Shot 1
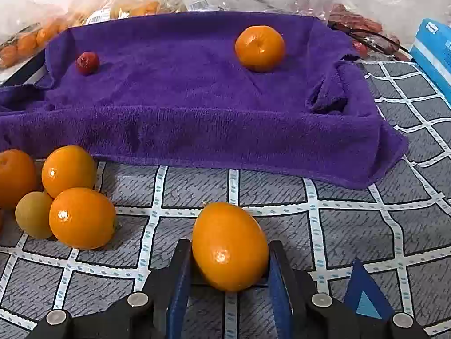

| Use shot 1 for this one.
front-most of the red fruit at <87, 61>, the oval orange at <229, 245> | The oval orange |
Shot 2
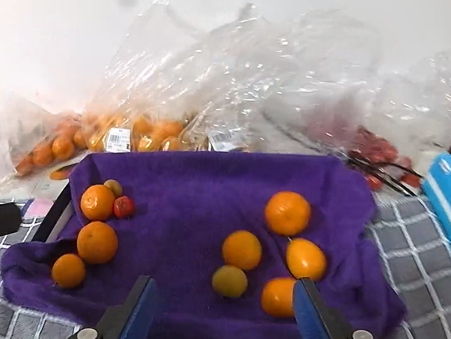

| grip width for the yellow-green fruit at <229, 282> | 0.029 metres |
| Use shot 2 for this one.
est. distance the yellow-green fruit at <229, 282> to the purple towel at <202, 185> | 0.142 metres |
